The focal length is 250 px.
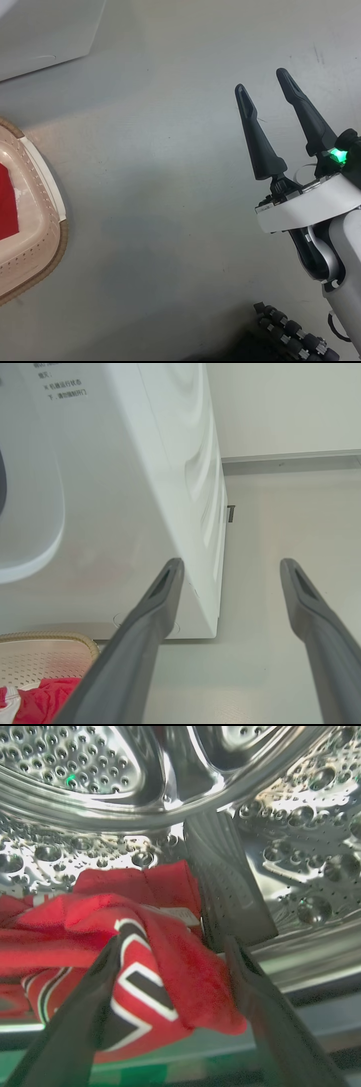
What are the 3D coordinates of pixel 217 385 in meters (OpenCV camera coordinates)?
(0.096, -0.419, 0.636)

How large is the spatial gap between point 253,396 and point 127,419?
23.61 inches

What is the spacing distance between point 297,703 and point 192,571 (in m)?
0.257

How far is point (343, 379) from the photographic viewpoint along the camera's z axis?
0.549 meters

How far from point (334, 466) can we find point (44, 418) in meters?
0.827

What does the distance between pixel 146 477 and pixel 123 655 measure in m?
0.164

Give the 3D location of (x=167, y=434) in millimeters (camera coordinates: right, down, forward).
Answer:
(-13, -104, 239)

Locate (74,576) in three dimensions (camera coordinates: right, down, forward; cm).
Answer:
(-13.0, 4.1, 32.8)

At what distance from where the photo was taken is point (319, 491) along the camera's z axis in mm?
664

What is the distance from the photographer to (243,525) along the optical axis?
2.114 ft

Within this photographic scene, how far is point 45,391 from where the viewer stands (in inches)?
6.69

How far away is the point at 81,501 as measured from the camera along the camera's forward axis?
0.235m

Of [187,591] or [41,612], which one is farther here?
[41,612]

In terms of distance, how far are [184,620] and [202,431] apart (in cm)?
29.5

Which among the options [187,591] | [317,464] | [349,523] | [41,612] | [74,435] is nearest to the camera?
[74,435]

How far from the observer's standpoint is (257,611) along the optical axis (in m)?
0.457

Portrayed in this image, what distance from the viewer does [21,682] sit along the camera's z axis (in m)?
0.458

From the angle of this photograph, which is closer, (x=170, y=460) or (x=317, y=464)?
(x=170, y=460)

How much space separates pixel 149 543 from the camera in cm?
26.2

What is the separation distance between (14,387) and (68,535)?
0.434 feet

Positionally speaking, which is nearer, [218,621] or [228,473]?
[218,621]

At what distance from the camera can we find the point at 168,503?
23.6 centimetres

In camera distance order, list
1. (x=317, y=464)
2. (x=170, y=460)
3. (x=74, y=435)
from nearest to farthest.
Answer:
(x=74, y=435)
(x=170, y=460)
(x=317, y=464)
